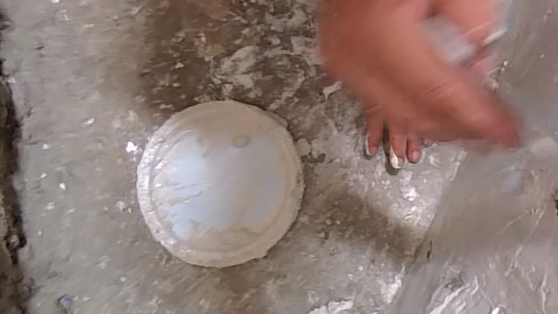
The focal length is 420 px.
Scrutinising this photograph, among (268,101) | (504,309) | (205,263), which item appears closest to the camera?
(504,309)

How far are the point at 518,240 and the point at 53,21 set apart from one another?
1.750 ft

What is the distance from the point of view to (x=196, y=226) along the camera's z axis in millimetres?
453

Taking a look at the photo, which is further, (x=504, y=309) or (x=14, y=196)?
(x=14, y=196)

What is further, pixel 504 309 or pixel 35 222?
pixel 35 222

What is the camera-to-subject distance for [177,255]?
0.442 meters

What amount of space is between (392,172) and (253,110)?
6.70 inches

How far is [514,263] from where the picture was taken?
24.8 centimetres

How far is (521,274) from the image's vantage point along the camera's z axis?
237 millimetres

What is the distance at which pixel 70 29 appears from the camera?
0.510 meters

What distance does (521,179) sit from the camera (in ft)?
0.895

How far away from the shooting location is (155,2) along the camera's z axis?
0.518 metres

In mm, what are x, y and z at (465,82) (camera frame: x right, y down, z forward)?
(71, -28, 161)

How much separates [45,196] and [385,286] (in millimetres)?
381

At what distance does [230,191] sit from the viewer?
0.463 metres

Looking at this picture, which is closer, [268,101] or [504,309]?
[504,309]

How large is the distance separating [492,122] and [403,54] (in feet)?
0.153

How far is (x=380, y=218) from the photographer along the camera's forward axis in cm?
45.7

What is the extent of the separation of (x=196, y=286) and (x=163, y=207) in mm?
91

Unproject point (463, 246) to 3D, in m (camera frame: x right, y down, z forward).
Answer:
(0.139, 0.068, 0.317)

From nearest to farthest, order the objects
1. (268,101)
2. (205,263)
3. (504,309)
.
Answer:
(504,309), (205,263), (268,101)

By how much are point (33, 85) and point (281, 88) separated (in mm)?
287

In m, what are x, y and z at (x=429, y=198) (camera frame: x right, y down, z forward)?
(0.163, 0.045, 0.457)
